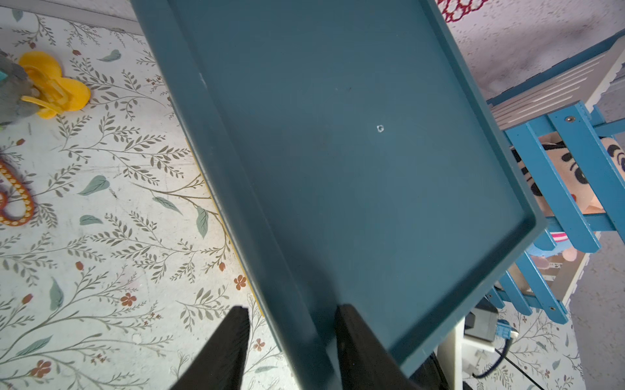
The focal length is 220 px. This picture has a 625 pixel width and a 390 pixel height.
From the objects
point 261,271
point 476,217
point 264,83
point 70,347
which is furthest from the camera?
point 70,347

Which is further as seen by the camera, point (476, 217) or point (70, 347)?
point (70, 347)

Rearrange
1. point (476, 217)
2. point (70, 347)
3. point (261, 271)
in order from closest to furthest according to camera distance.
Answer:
point (261, 271)
point (476, 217)
point (70, 347)

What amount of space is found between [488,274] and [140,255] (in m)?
0.33

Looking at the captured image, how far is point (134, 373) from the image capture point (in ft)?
0.79

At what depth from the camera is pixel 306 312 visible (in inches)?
3.36

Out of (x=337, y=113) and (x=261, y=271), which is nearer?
(x=261, y=271)

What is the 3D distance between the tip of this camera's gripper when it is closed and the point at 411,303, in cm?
5.8

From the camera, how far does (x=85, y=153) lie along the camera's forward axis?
0.27 metres

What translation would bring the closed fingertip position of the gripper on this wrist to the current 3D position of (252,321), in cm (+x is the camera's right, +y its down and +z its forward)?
(-5.8, 10.6, 19.0)

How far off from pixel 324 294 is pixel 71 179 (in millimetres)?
326

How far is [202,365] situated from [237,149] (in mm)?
72

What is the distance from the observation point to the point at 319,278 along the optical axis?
9.6 centimetres

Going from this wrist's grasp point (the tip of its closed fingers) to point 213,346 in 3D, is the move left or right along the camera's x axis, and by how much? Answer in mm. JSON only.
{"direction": "left", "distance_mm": 26}

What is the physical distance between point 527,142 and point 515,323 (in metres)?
0.37

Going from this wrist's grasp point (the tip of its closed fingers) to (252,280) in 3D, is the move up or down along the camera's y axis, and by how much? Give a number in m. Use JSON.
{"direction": "up", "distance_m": 0.019}

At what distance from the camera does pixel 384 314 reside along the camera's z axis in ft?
0.34

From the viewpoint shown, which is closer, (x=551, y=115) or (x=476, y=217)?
(x=476, y=217)

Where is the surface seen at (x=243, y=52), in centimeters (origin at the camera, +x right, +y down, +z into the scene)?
(-2.6, -6.3, 10.3)

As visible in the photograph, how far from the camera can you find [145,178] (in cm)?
27.9

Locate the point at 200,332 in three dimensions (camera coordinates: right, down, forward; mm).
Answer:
(-117, 159, 266)

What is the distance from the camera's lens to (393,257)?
0.359 feet

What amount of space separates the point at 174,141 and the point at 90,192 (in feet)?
0.36

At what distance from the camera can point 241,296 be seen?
287mm

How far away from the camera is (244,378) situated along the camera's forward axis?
0.889 ft

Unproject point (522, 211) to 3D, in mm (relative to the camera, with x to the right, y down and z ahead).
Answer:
(149, 11, 144)

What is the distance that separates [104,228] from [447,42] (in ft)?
1.21
